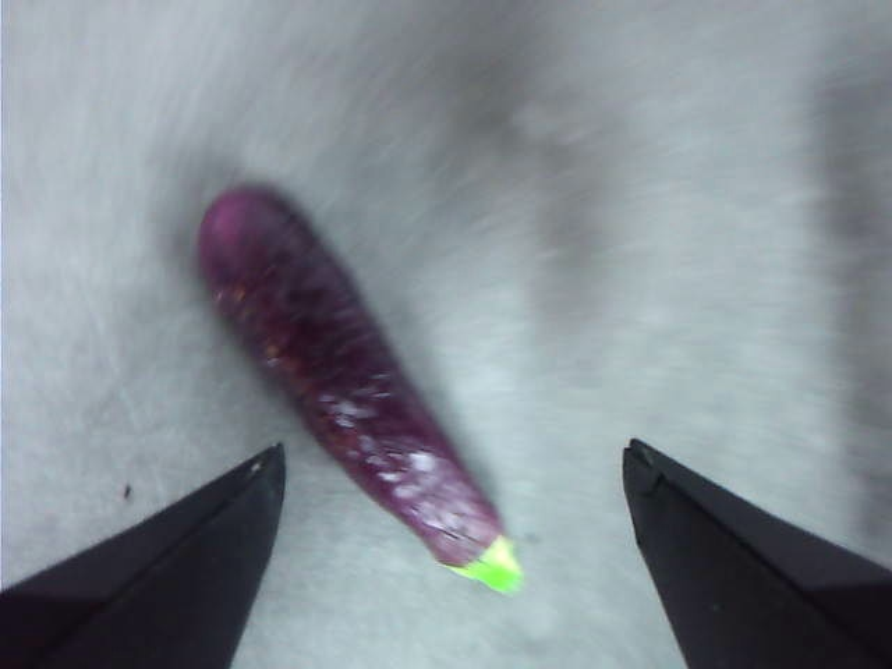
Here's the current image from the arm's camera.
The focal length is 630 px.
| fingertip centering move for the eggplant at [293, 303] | 0.05 m to the left and 0.01 m up |
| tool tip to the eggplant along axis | 0.09 m |
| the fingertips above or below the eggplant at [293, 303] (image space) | below |
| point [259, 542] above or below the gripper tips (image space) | below |
